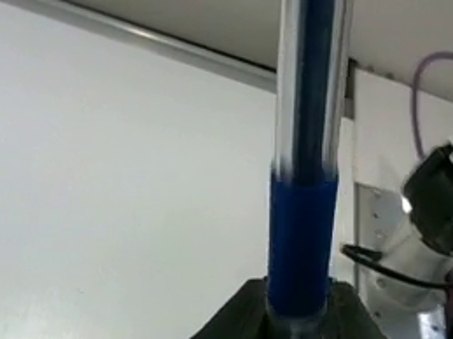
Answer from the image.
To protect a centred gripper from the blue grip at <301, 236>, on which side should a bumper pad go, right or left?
right
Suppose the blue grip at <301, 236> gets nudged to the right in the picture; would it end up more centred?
no
